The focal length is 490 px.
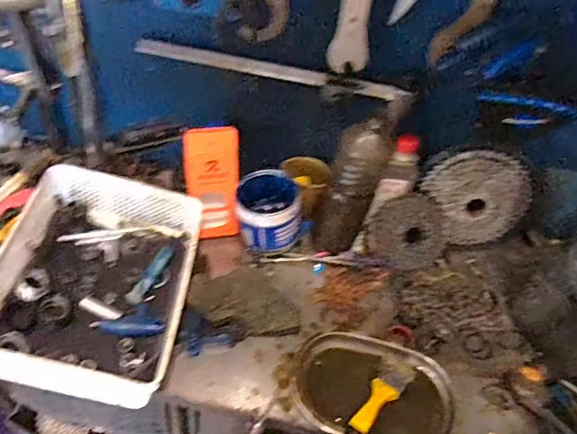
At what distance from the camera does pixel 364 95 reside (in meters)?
0.720

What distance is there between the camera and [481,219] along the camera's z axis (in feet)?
2.726

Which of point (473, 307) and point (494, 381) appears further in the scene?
point (473, 307)

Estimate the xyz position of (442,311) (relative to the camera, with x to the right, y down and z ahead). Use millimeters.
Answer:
(234, 148, 792)

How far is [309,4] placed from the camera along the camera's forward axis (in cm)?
66.2

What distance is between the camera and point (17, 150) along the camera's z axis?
886 mm

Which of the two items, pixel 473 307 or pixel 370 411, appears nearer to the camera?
pixel 370 411

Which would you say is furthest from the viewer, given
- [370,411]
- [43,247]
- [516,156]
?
[516,156]

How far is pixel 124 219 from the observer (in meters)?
0.790

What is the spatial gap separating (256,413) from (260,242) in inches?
10.39

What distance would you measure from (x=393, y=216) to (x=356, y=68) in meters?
0.250

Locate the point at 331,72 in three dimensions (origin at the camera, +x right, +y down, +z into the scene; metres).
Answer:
(0.055, -0.196, 0.704)

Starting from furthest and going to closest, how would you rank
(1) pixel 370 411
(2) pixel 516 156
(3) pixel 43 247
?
(2) pixel 516 156 → (3) pixel 43 247 → (1) pixel 370 411

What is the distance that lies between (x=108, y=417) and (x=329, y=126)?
619 millimetres

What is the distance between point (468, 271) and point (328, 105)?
36.4cm

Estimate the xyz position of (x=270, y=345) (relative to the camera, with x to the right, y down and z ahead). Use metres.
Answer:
(-0.027, 0.188, 0.712)

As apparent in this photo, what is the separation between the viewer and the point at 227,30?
0.695 m

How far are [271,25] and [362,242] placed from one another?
0.363 metres

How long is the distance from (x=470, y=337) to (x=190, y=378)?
16.46 inches

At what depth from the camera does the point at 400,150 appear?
30.87 inches

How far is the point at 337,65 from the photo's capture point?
0.680 m

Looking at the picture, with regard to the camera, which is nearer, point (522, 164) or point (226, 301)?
point (226, 301)

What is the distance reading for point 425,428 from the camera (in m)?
0.656
